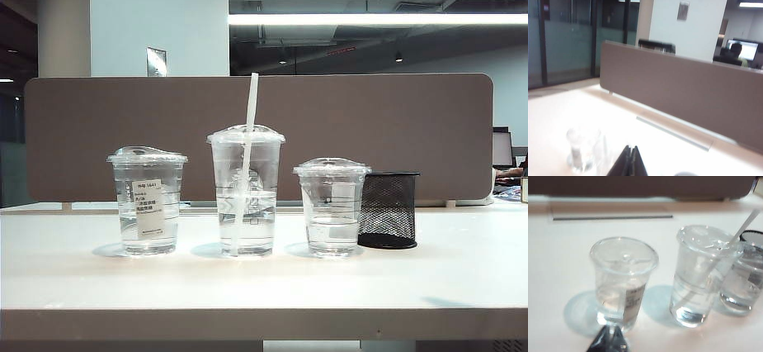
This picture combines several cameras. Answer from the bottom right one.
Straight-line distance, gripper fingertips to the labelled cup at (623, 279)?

22.3 cm

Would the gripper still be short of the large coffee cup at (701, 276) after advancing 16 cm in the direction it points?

Yes

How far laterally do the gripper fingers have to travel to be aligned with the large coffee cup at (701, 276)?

Right: 10.3 cm

